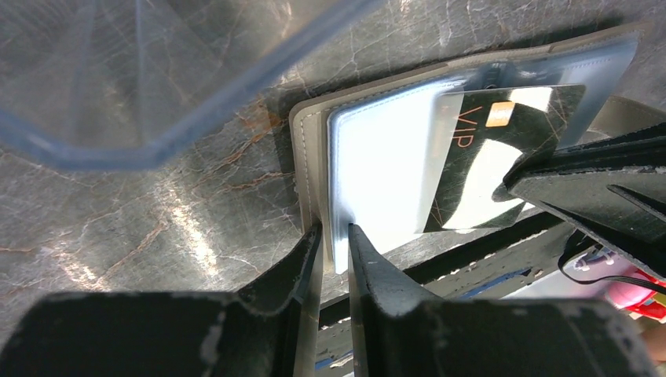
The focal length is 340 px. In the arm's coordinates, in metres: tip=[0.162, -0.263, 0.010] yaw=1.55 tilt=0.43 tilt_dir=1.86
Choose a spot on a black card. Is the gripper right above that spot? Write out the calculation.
Black card: pixel (503, 149)
Going straight down, the gripper lands at: (328, 222)
Error right in the picture ≈ 0.073 m
Error up in the picture ≈ 0.032 m
Picture right, in the arm's axes = (cos(yaw), sin(yaw)) = (cos(1.55), sin(1.55)) = (0.021, 1.000)
Picture up, in the arm's axes = (-sin(yaw), cos(yaw)) = (-1.000, 0.021)
Move = error right × picture right + error up × picture up = 0.073 × (0.021, 1.000) + 0.032 × (-1.000, 0.021) = (-0.030, 0.074) m
Goal = tip + move = (0.162, -0.263) + (-0.030, 0.074) = (0.132, -0.189) m
Distance to move = √((-0.030)² + 0.074²) = 0.080 m
Lined up (within 0.02 m)? 0.080 ≥ 0.02, so no
